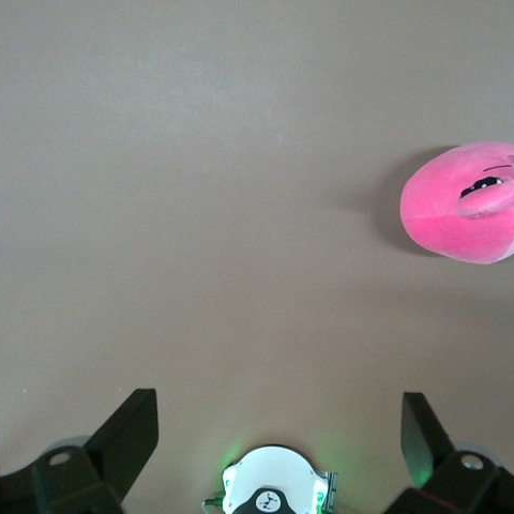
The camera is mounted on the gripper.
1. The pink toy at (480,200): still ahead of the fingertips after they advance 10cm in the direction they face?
Yes.
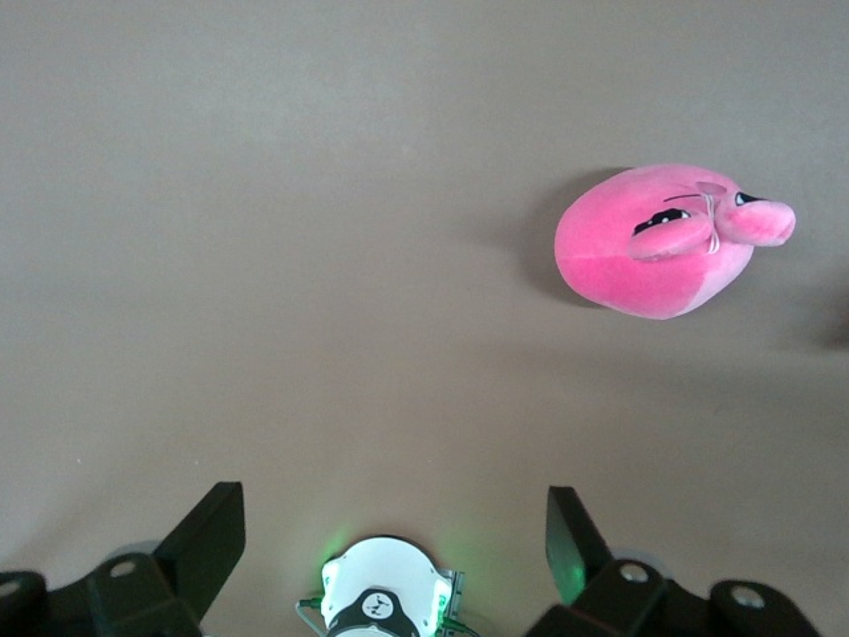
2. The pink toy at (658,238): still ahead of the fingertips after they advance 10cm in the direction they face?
Yes.
